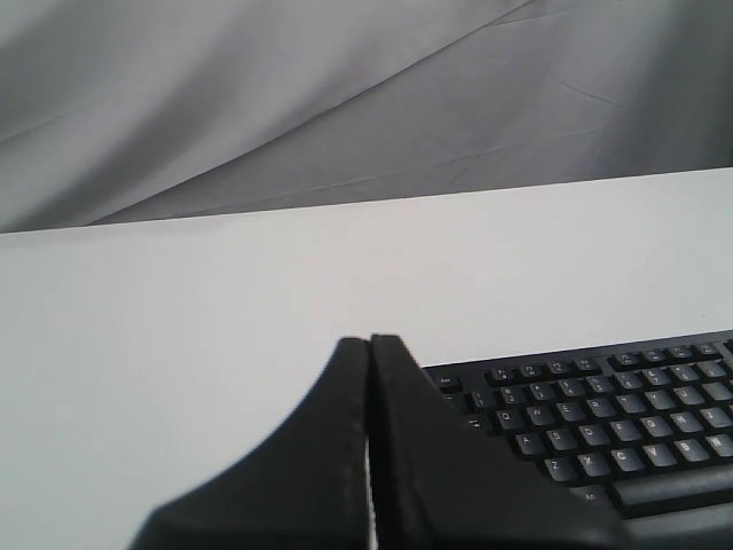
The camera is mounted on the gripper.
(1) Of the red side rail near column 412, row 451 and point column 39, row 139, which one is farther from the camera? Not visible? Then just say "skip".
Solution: skip
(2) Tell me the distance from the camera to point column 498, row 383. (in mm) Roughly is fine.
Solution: 357 mm
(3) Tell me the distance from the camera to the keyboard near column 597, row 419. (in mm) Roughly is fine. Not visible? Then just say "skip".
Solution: 333 mm
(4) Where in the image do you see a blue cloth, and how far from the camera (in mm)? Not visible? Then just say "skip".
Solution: skip
